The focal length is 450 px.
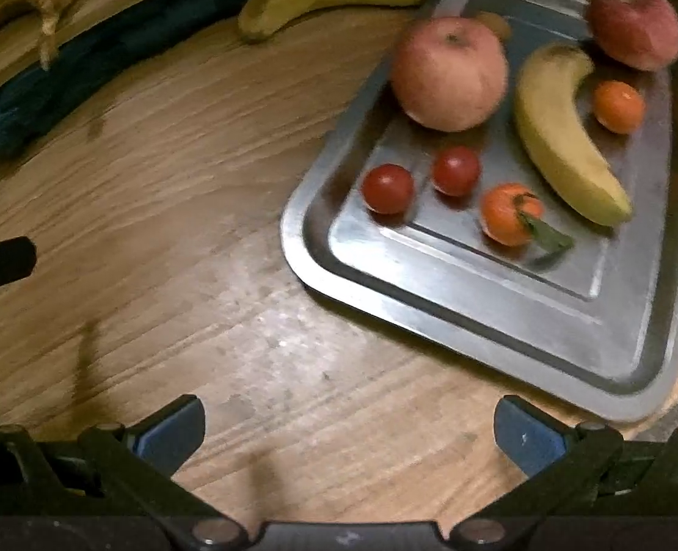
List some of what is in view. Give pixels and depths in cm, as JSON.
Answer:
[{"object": "table", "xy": [198, 209], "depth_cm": 23.6}, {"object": "tray", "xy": [559, 319], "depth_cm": 19.3}]

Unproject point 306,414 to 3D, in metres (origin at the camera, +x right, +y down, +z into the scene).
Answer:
(-0.014, 0.060, 0.189)

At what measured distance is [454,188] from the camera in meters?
0.211

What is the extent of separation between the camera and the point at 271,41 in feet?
0.939

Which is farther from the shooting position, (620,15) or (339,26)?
(339,26)

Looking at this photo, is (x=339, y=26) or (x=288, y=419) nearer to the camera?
(x=288, y=419)

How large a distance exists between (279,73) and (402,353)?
0.194 metres

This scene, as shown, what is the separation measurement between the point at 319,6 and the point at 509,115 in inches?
6.26

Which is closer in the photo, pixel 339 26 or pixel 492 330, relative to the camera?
pixel 492 330

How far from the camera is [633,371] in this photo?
176 millimetres

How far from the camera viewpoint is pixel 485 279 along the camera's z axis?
0.205 meters

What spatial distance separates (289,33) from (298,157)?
0.387 feet

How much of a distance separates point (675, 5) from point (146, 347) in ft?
6.068

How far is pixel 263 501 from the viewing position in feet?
0.575

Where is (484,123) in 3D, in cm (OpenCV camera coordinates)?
(8.2, -8.8, 23.9)

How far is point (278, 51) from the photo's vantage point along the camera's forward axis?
0.281 meters

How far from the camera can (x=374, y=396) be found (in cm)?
18.9

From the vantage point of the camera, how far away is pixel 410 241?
0.216m
